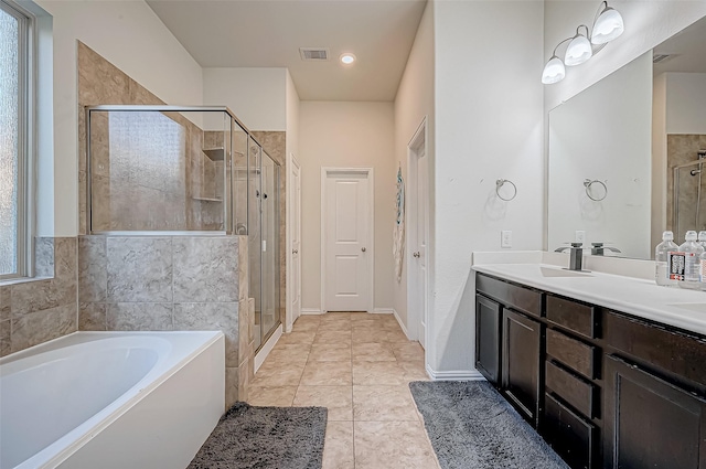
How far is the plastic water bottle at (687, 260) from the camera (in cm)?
145.2
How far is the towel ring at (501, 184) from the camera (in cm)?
255.9
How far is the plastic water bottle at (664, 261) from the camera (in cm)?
161.6
